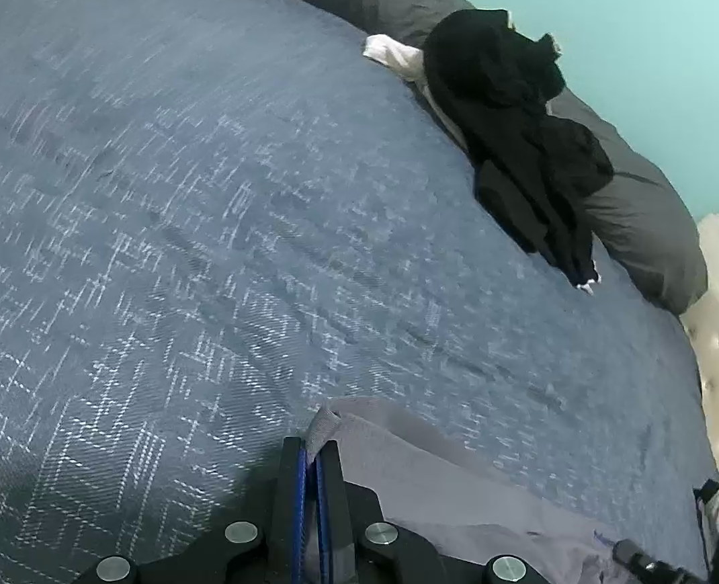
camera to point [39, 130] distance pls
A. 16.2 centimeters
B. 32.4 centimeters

A

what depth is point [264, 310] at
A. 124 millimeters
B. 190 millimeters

B

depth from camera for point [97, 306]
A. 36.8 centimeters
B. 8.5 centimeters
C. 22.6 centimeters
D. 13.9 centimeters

D

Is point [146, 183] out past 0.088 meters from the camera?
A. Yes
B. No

A

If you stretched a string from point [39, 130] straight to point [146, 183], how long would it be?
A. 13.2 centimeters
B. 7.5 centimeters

B

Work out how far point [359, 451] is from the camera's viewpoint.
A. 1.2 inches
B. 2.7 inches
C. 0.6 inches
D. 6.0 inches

D

